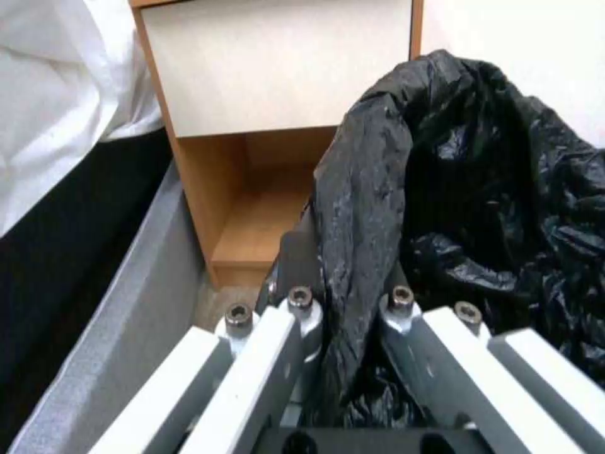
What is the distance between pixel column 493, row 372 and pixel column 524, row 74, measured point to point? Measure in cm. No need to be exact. 45 cm
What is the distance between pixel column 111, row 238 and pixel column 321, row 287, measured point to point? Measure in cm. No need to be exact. 47 cm
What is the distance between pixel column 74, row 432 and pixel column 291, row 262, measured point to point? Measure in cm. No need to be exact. 37 cm
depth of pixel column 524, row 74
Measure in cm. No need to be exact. 40 cm
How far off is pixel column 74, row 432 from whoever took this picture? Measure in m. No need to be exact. 0.33 m
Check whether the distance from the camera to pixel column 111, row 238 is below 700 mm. yep
